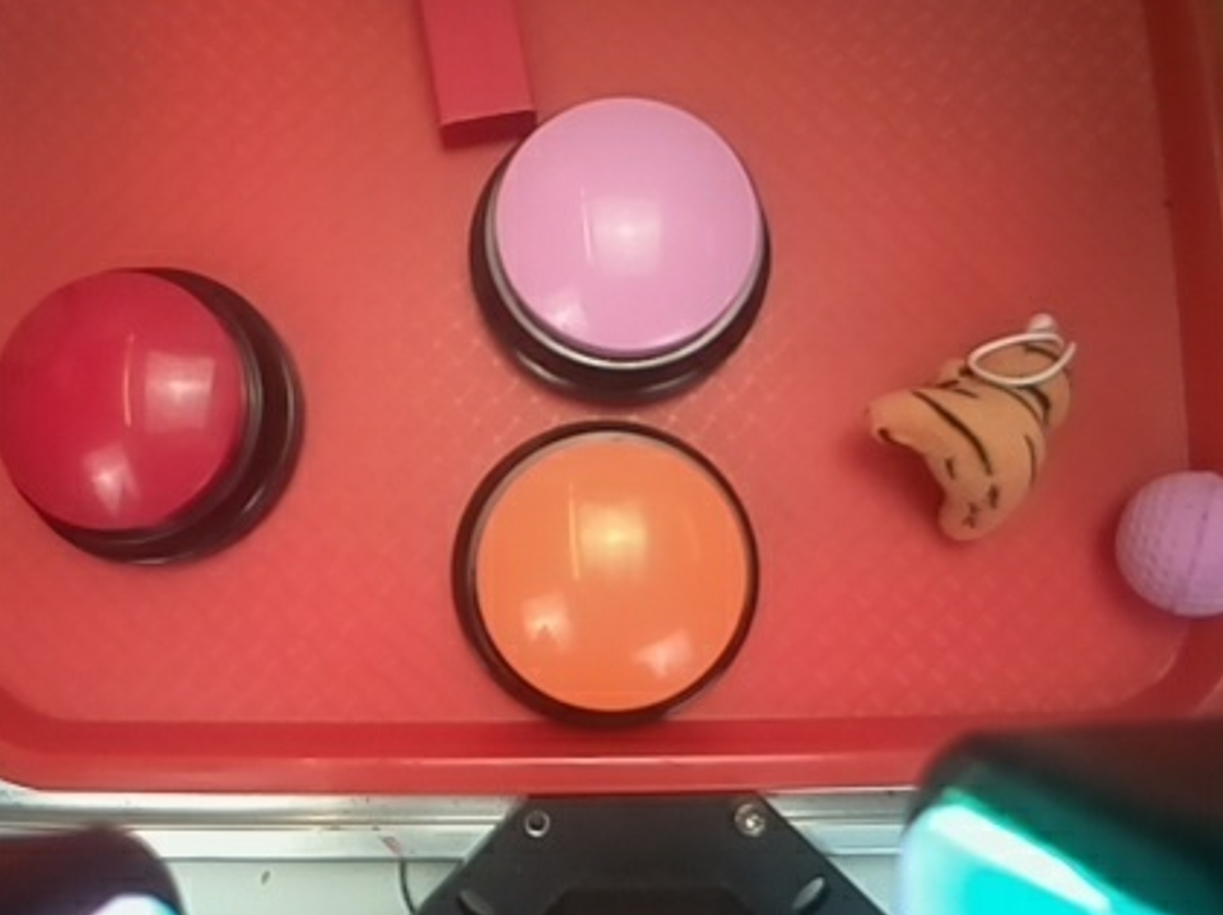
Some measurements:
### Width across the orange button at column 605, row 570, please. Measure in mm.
80 millimetres.

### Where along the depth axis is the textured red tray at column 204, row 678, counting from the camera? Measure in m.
0.280 metres.

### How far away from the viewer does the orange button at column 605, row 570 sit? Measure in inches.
9.8 inches.

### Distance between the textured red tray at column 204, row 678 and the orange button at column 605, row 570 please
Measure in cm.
12.5 centimetres.

